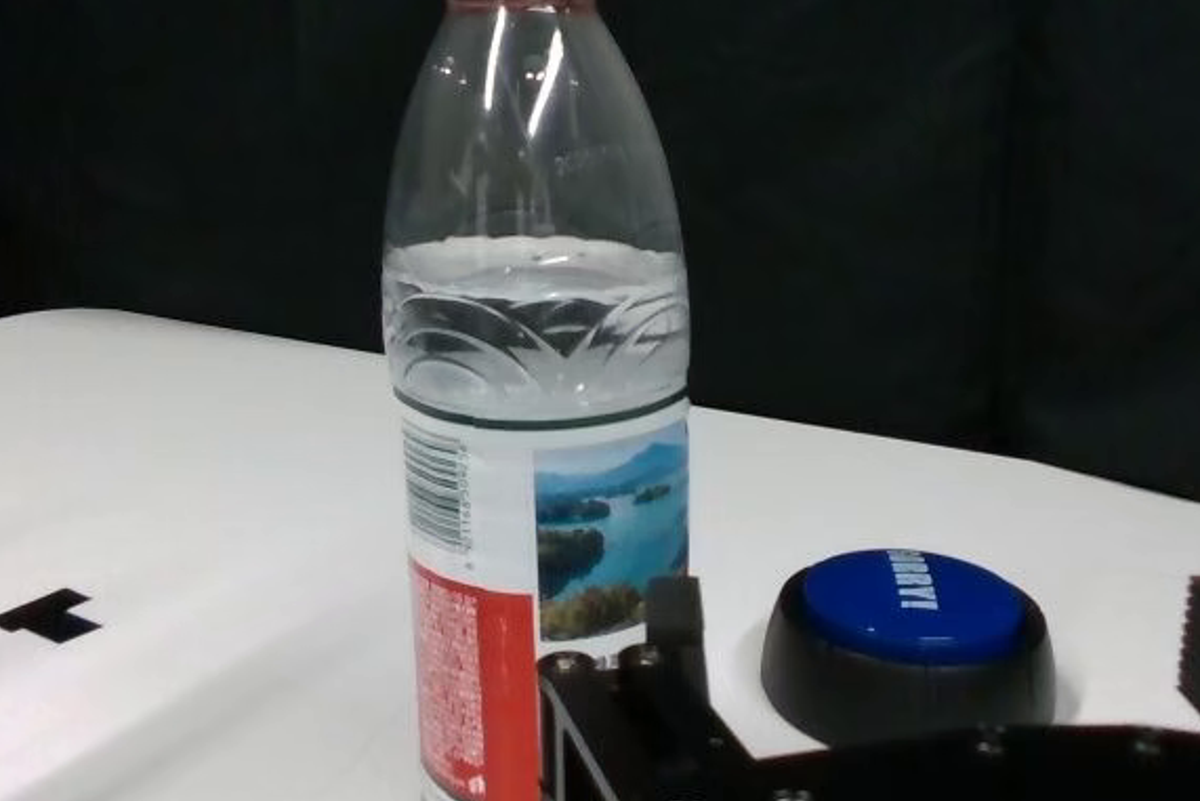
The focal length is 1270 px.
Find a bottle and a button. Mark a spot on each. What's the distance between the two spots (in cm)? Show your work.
Bottle: pixel (534, 423), depth ≈ 24.2 cm
Button: pixel (911, 635), depth ≈ 35.5 cm
Gap in the image plane ≈ 11.2 cm
Depth gap = 35.5 − 24.2 = 11.3 cm
Distance = √(gap in the image plane² + depth gap²) = √(11.2² + 11.3²) = 15.9 cm
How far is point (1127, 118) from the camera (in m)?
0.532
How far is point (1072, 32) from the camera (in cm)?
53.7
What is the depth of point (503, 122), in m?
0.236
